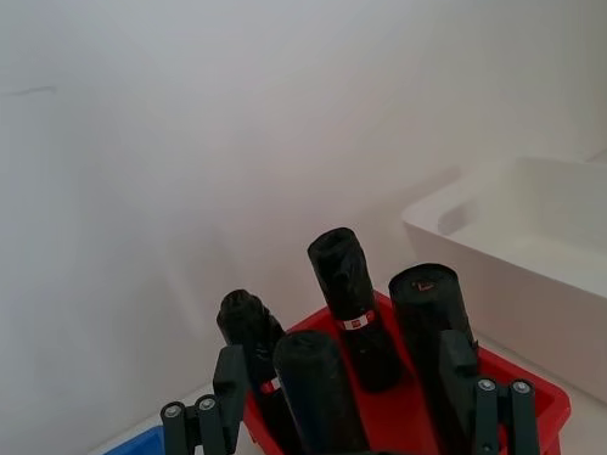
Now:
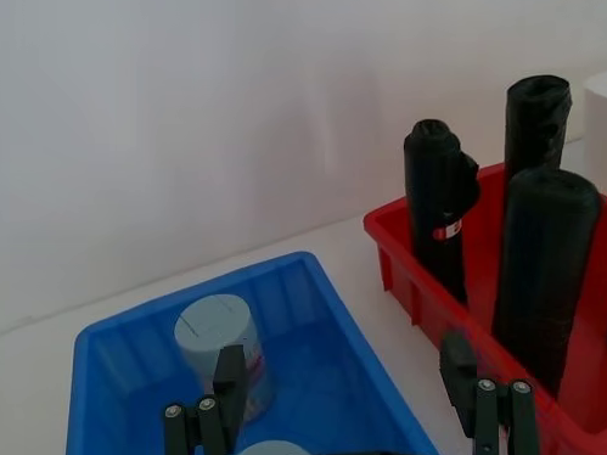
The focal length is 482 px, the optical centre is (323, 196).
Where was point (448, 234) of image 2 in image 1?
[274, 386]
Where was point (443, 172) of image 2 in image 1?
[250, 336]
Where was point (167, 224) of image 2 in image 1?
[42, 420]
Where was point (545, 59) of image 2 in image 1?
[378, 193]
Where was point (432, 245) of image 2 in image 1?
[263, 399]
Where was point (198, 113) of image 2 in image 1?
[58, 311]
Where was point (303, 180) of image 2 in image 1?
[175, 347]
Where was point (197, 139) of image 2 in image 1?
[61, 334]
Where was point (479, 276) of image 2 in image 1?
hidden
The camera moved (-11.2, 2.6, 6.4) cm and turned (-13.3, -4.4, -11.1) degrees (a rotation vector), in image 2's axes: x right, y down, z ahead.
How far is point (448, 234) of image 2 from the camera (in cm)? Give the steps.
Same point in image 1: (274, 386)
Lens distortion: small
With the camera's turn undone = (274, 386) rotated by (13.3, 4.4, 11.1) degrees = (290, 257)
Parallax in x = 290 − 448 = -158 px
Pixels from centre = 290 − 323 = -33 px
Depth = (focal length × move right − pixels from centre × move ahead) ÷ parallax = (482 × (-11.2) − (-33) × 6.4) ÷ (-158) = (-5398.4 − (-211.2)) ÷ (-158) = -5187.2 ÷ (-158) = 32.8 cm
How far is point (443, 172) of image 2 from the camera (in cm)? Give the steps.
Same point in image 1: (250, 336)
Lens distortion: small
With the camera's turn undone = (250, 336) rotated by (13.3, 4.4, 11.1) degrees = (276, 208)
Parallax in x = 276 − 443 = -167 px
Pixels from centre = 276 − 323 = -47 px
Depth = (focal length × move right − pixels from centre × move ahead) ÷ parallax = (482 × (-11.2) − (-47) × 6.4) ÷ (-167) = (-5398.4 − (-300.8)) ÷ (-167) = -5097.6 ÷ (-167) = 30.5 cm
